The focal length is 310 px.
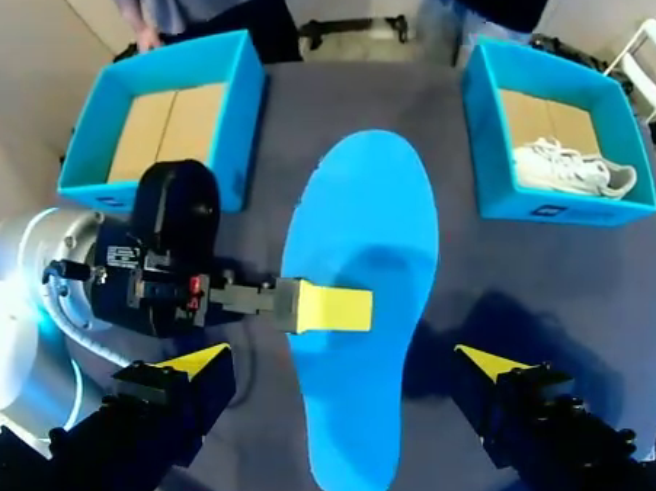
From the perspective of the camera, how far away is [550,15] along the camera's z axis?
111.1cm

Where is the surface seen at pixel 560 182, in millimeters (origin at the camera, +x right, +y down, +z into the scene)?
(385, -104, 394)

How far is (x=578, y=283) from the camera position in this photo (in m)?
0.438

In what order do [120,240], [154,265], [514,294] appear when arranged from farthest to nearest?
1. [514,294]
2. [120,240]
3. [154,265]

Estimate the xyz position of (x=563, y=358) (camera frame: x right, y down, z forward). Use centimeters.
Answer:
(43.5, 21.5, 41.7)

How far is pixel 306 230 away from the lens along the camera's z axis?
0.584 feet

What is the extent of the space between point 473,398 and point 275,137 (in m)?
0.534

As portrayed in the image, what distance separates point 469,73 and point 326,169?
0.474 m

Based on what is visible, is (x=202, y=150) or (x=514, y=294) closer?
(x=514, y=294)

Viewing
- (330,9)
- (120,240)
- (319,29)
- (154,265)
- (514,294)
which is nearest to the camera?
(154,265)

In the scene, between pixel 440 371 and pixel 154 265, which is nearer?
pixel 154 265

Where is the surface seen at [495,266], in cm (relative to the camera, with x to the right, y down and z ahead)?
(28.1, 3.7, 46.2)

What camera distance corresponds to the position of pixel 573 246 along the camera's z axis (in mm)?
451

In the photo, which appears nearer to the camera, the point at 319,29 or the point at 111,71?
the point at 111,71

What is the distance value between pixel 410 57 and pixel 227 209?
1496 millimetres

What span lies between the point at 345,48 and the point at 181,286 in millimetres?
1760

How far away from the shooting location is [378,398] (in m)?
0.163

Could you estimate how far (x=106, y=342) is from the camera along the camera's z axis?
498 mm

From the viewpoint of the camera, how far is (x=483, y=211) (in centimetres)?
45.8

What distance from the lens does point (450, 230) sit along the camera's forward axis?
18.89 inches

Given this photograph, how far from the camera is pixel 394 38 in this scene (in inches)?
57.65

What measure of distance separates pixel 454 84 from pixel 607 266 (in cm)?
50.2

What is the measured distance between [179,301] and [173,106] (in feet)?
1.974
